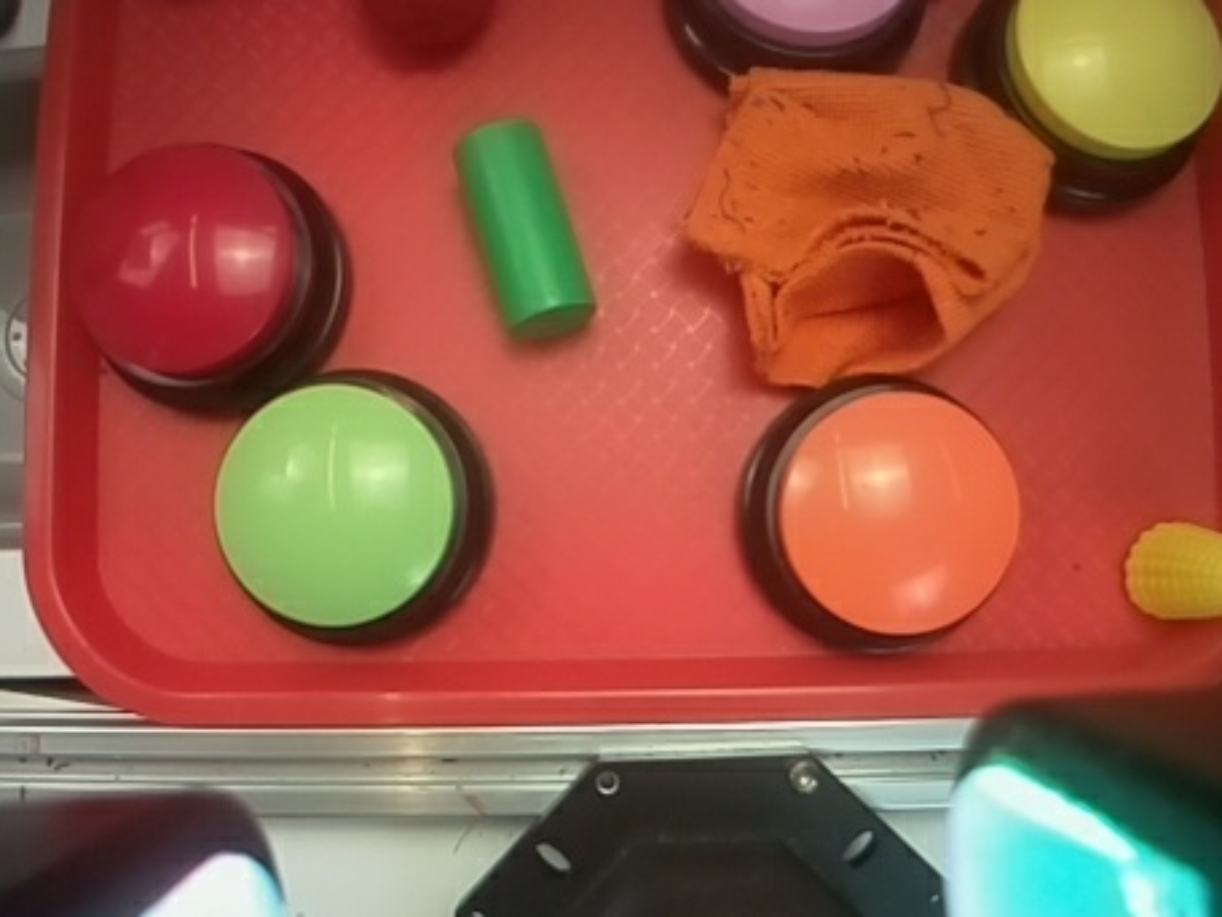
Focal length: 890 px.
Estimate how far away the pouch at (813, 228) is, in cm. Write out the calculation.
Actual span ≈ 10.9 cm
Edges: (687, 218), (1037, 247)
Span in pixels = √((1037 − 687)² + (247 − 218)²) = 351 px
Depth = focal length × actual span / span in pixels = 890 × 10.9 / 351 = 27.6 cm
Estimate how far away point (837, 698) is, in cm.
27.8
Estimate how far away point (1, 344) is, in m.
0.286
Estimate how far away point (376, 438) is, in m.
0.253
